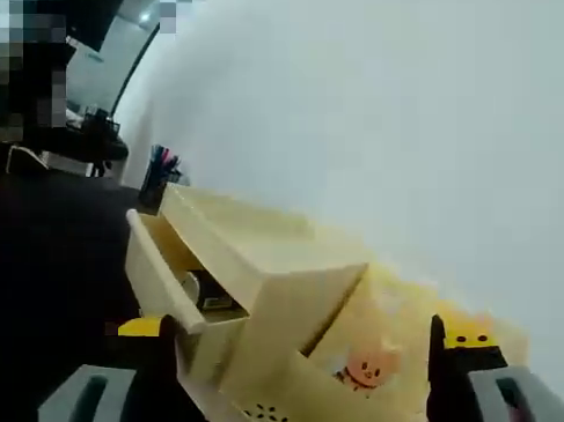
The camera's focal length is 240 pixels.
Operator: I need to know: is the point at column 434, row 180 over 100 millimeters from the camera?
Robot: yes
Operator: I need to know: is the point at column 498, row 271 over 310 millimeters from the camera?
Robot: no
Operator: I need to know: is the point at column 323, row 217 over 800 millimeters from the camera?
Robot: no
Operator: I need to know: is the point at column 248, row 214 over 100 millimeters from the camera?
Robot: yes
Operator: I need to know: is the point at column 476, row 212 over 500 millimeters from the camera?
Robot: no
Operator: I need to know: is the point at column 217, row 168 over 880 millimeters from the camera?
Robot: no
